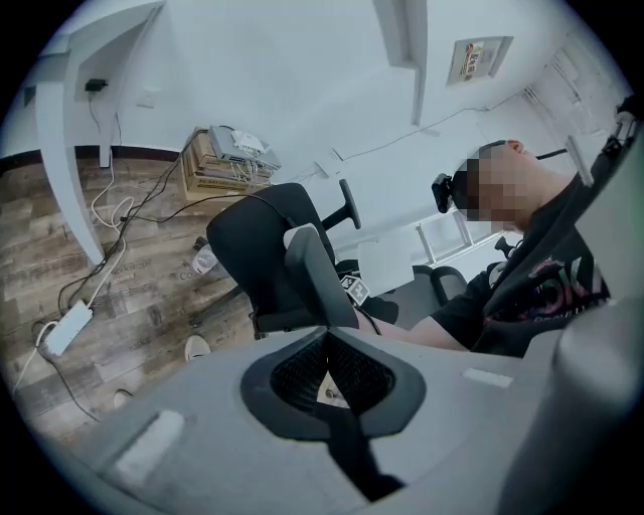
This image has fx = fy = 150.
> In this picture, how far from the camera is the stacked box seen at 226,166?
60.9 centimetres
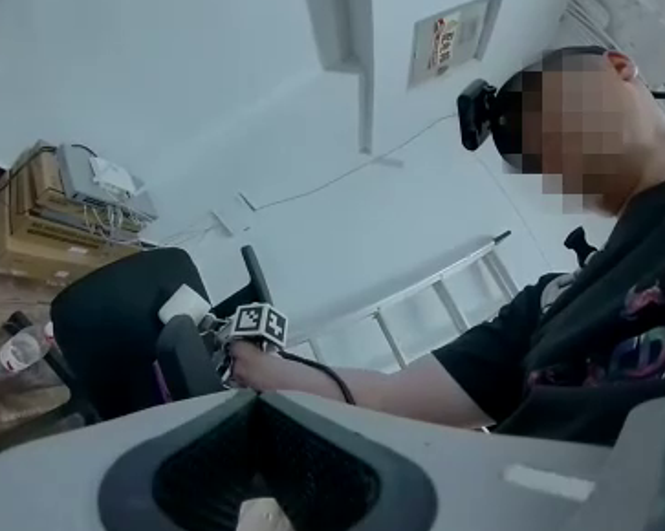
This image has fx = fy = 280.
> In this picture, how far from the camera is the chair seen at 110,328?
36.8 centimetres
